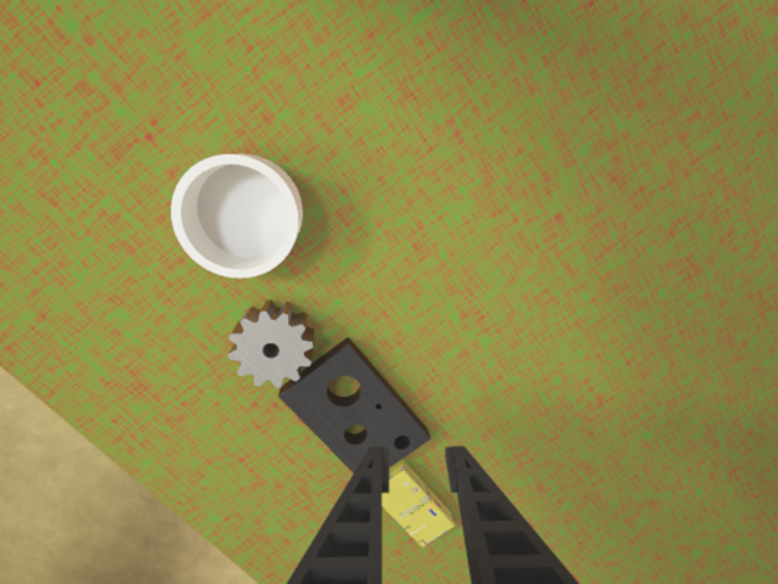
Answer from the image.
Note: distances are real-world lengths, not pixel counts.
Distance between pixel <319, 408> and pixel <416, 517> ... 11.5cm
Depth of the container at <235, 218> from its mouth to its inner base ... 2.9cm
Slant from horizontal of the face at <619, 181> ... 0 deg
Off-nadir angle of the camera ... 18 deg
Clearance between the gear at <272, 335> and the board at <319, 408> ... 0.5cm
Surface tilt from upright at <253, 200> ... 90 deg
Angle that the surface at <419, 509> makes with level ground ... 0 deg
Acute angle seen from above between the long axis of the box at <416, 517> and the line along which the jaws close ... 54 deg
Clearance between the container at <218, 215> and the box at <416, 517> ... 17.0cm
